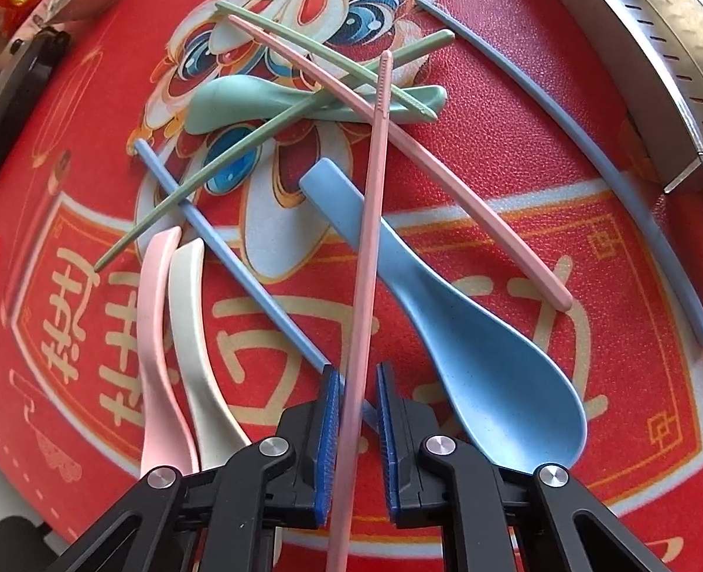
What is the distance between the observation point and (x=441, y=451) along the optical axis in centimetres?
7.5

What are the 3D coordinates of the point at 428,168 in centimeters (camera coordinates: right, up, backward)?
(2.8, 4.3, -12.4)

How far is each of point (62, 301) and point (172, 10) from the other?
271 mm

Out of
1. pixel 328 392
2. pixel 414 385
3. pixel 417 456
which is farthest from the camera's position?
pixel 414 385

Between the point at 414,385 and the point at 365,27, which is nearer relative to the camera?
the point at 414,385

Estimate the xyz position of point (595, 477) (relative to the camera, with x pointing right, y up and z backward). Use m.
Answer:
(0.091, -0.071, -0.098)

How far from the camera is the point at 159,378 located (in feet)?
0.447

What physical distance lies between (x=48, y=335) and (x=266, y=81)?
225mm

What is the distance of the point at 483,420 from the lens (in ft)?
0.341

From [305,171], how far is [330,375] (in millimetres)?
90

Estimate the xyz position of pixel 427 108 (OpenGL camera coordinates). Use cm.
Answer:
(2.8, 6.5, -12.0)

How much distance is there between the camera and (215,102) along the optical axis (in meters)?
0.155

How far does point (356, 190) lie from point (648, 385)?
0.441 ft

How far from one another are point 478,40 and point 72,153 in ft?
1.018

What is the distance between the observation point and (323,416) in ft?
0.298

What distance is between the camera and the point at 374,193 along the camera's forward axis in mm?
114

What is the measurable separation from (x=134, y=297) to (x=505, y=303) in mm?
177

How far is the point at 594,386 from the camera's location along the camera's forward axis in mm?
106

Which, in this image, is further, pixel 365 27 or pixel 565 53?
pixel 365 27

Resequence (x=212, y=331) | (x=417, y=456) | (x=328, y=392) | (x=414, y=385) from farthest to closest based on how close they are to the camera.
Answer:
(x=212, y=331) > (x=414, y=385) > (x=328, y=392) > (x=417, y=456)

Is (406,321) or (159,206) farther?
(159,206)

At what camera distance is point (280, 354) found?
0.140 meters

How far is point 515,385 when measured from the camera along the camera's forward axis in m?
0.103
